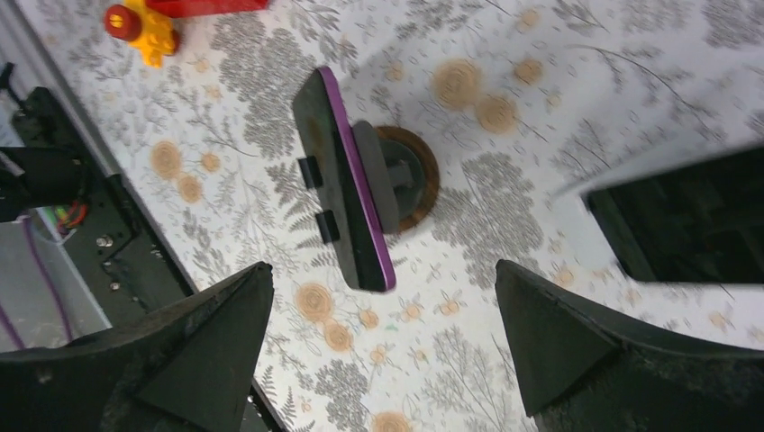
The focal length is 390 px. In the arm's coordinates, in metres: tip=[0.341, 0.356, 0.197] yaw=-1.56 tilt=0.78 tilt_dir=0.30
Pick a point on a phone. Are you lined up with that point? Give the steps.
Phone: at (324, 130)
Spot straight below the gripper: (447, 212)
Error right in the image ~ -0.065 m
Error up in the image ~ 0.062 m
Image right, in the arm's axes = (cos(yaw), sin(yaw)) = (cos(-1.56), sin(-1.56)) = (0.011, -1.000)
Image up, in the arm's axes = (-sin(yaw), cos(yaw)) = (1.000, 0.011)
Move = error right * image right + error up * image up = -0.065 * (0.011, -1.000) + 0.062 * (1.000, 0.011) = (0.061, 0.066) m
New position = tip + move = (0.341, 0.356) + (0.061, 0.066) = (0.402, 0.422) m
Length of the move = sqrt(0.061**2 + 0.066**2) = 0.090 m
Lined up (within 0.02 m)? 0.090 >= 0.02, so no
